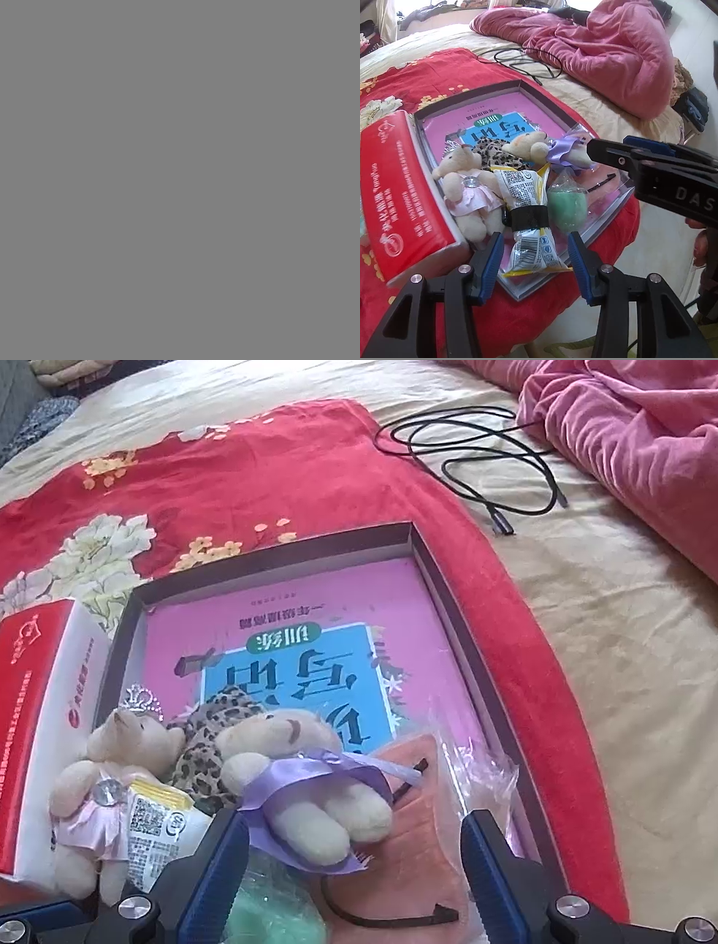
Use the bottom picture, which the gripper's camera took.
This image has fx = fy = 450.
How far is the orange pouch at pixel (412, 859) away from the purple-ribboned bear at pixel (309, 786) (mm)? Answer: 46 millimeters
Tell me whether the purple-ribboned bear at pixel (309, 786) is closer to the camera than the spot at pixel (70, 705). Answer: yes
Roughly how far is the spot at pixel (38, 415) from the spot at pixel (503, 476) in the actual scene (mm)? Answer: 1624 millimeters
